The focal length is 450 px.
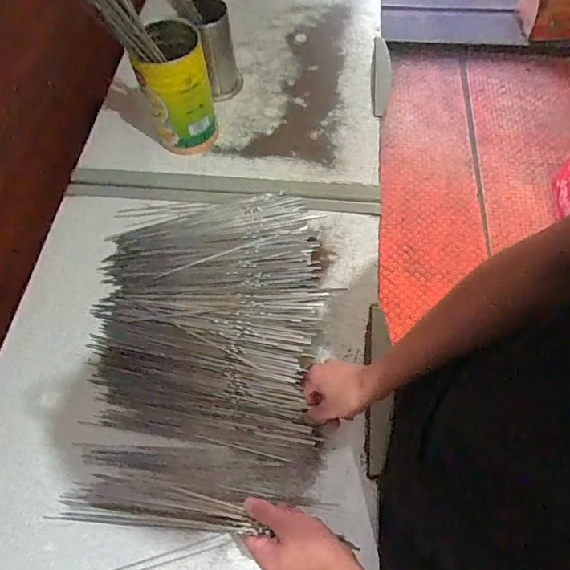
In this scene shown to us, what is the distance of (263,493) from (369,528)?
15.0cm

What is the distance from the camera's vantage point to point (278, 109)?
998mm

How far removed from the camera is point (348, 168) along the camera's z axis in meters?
0.916

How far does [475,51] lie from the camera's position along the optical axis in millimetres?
2157

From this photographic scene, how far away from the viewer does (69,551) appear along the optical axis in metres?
0.606

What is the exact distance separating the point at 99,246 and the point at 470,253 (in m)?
1.417

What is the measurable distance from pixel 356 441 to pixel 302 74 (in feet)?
2.683

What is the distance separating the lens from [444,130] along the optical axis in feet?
6.620

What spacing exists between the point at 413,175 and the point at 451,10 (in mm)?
1035

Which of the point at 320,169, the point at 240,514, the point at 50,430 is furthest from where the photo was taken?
the point at 320,169

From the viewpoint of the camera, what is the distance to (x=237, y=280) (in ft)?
2.569

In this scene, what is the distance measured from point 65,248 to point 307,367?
506 millimetres

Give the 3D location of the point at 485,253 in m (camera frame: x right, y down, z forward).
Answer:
(0.789, -0.125, 1.773)

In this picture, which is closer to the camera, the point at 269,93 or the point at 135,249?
the point at 135,249

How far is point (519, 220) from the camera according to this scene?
1822mm

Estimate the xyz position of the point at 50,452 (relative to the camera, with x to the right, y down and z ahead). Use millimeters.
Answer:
(-346, 247, 663)

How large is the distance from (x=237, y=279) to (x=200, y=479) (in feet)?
1.057

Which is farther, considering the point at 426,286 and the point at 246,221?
the point at 426,286

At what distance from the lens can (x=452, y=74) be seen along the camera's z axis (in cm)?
212.5

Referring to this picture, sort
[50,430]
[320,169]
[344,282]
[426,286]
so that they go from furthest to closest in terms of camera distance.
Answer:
[426,286]
[320,169]
[344,282]
[50,430]

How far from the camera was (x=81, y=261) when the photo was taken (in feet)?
2.710

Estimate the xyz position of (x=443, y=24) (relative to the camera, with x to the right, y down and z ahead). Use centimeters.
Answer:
(78.6, -129.1, 222.9)
